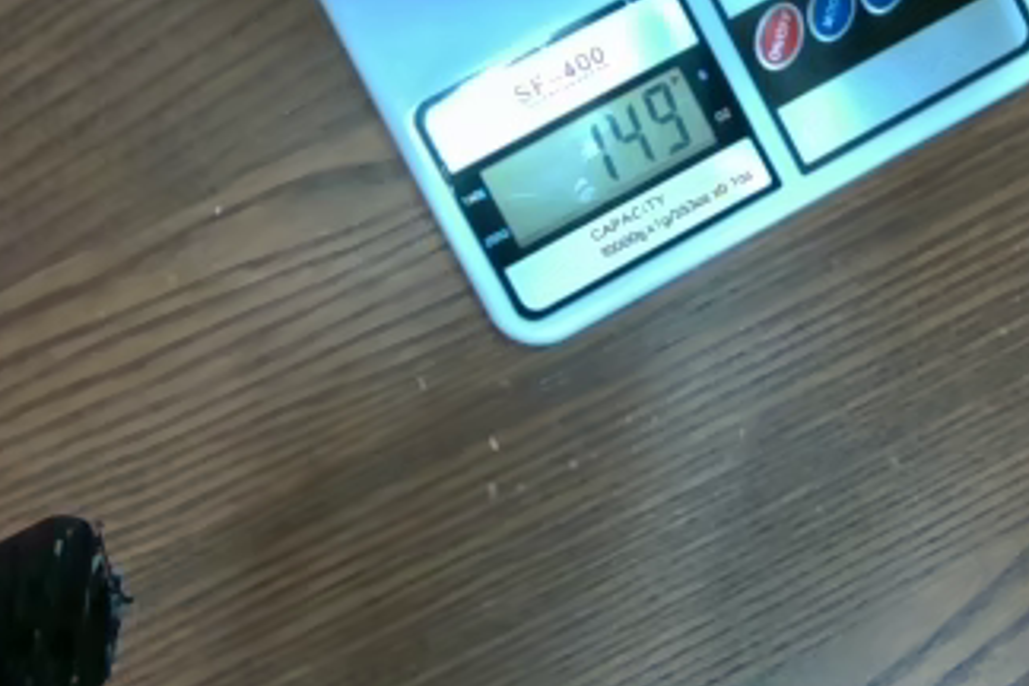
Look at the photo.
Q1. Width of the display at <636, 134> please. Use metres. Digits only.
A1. 0.020

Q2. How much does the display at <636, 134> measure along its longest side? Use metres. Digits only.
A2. 0.051

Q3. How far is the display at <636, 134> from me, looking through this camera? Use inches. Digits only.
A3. 9.3

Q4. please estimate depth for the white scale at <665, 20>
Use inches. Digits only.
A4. 9.3

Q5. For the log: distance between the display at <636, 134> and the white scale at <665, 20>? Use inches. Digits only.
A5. 1.1

